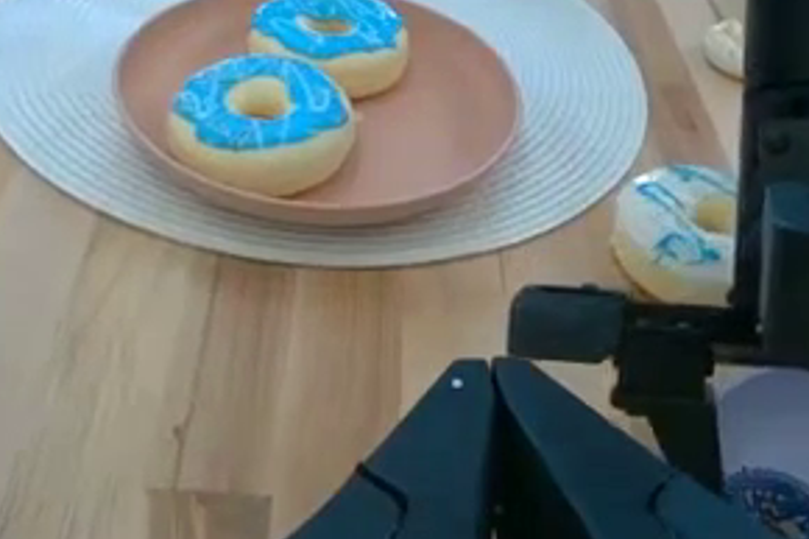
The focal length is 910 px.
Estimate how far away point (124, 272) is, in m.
0.364
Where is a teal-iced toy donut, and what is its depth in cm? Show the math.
Pixel: (330, 26)
Edges: (266, 1), (405, 65)
Apparent size = √((405 − 266)² + (65 − 1)²) = 153 px
Real size ≈ 8.1 cm
Depth = focal length × real size / apparent size = 910 × 8.1 / 153 = 48.2 cm
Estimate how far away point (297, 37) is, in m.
0.451
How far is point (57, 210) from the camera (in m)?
0.386
